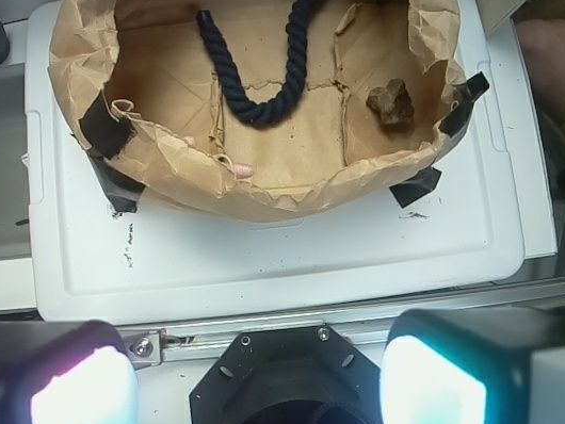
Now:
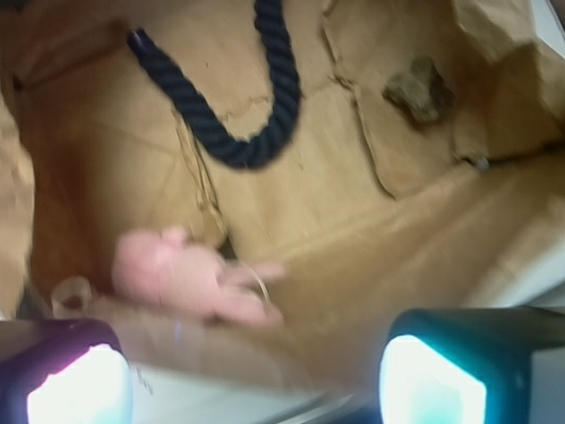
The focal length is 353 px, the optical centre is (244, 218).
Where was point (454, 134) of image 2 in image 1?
[410, 141]
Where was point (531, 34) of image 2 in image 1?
[449, 57]
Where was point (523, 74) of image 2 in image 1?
[443, 84]
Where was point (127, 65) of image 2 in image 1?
[191, 34]
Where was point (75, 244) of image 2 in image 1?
hidden
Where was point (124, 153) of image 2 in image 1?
[169, 91]
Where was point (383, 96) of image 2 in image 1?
[366, 103]
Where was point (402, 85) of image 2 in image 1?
[378, 95]
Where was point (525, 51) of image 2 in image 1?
[441, 65]
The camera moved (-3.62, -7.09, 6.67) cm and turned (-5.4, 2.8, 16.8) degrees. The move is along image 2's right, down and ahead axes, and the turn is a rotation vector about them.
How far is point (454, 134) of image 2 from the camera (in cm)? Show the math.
In image 1: (410, 141)
Lens distortion: too large to triangulate
Depth by eye ~ 21.2 cm
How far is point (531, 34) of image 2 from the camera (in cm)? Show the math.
In image 1: (449, 57)
Lens distortion: too large to triangulate
Depth by eye ~ 12.2 cm
